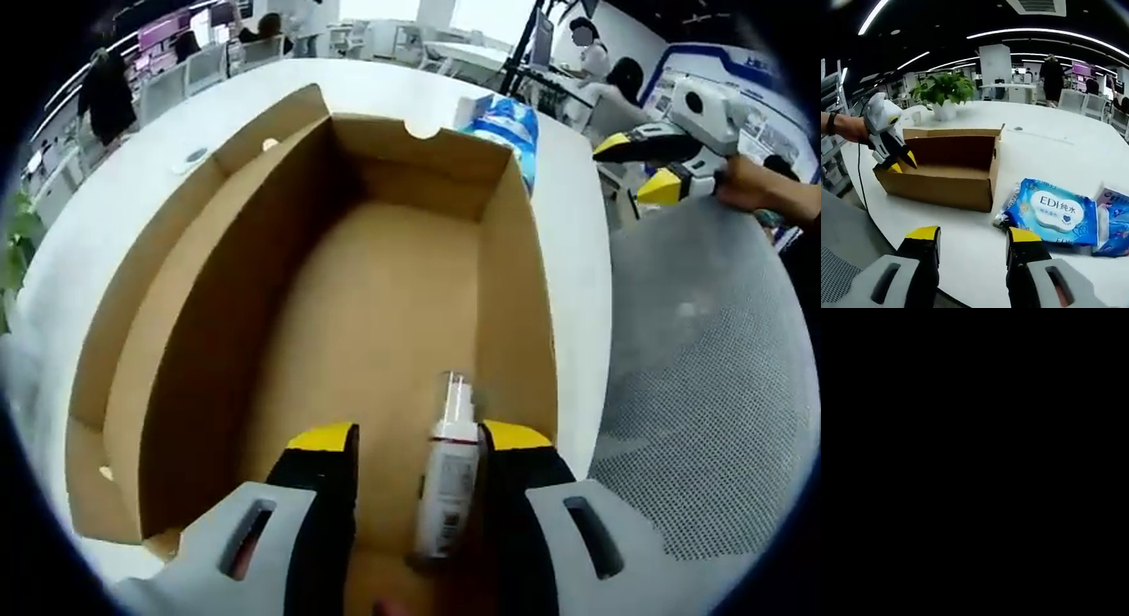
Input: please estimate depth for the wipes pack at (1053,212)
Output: approx. 18.4 centimetres
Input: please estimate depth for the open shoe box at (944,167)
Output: approx. 38.3 centimetres
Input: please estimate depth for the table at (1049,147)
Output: approx. 42.0 centimetres
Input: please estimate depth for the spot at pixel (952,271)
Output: approx. 15.0 centimetres
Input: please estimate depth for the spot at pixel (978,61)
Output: approx. 488.1 centimetres
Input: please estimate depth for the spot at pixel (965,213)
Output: approx. 24.8 centimetres
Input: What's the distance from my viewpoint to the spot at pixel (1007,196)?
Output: approx. 27.5 centimetres
